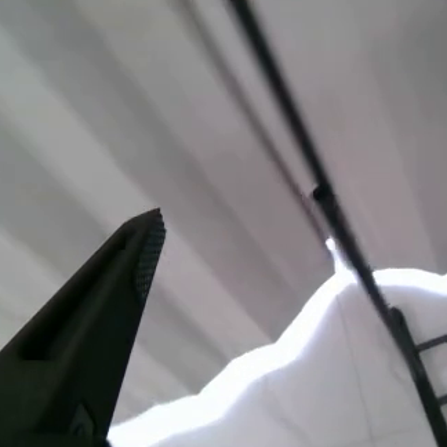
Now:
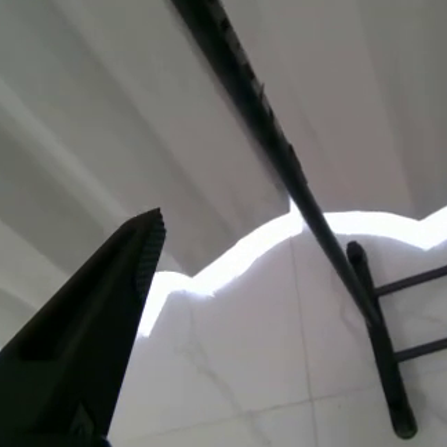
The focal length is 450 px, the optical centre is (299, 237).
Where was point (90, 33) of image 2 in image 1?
[205, 174]
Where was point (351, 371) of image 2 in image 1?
[403, 414]
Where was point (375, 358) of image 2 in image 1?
[422, 403]
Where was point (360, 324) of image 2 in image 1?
[406, 376]
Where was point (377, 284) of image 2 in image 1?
[417, 342]
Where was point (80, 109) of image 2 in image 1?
[191, 224]
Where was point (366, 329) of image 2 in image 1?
[411, 378]
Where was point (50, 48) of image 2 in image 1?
[177, 187]
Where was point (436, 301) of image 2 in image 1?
out of view
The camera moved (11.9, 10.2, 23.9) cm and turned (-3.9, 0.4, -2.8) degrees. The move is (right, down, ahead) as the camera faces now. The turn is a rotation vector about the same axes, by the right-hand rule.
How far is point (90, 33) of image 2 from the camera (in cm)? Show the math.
Same point in image 1: (205, 174)
Lens distortion: small
Corrected for the turn = (205, 174) rotated by (3.9, -0.4, 2.8) degrees = (205, 138)
Disparity in x = 205 - 90 = 115 px
Pixels from centre = 205 - 299 = -94 px
Depth = (focal length * move right - pixels from centre * move ahead) / disparity = (450 * 11.9 - (-94) * 23.9) / 115 = (5355 - (-2246.6)) / 115 = 7601.6 / 115 = 66.1 cm
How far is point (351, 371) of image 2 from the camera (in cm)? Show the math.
Same point in image 1: (403, 414)
Lens distortion: small
Corrected for the turn = (403, 414) rotated by (3.9, -0.4, 2.8) degrees = (389, 384)
Disparity in x = 389 - 351 = 38 px
Pixels from centre = 389 - 299 = 90 px
Depth = (focal length * move right - pixels from centre * move ahead) / disparity = (450 * 11.9 - 90 * 23.9) / 38 = (5355 - 2151) / 38 = 3204 / 38 = 84.3 cm
